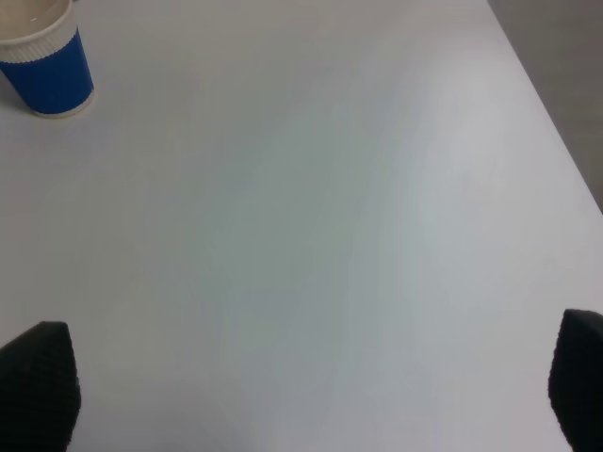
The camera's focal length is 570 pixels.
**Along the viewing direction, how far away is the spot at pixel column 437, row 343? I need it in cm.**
34.4cm.

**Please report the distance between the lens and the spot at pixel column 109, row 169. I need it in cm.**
43.7cm.

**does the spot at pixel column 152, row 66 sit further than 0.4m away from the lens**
Yep.

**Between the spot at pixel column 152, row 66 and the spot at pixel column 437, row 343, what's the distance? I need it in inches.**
13.6in.

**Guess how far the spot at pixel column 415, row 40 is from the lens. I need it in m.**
0.521m.

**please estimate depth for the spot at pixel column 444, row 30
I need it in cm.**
53.0cm.

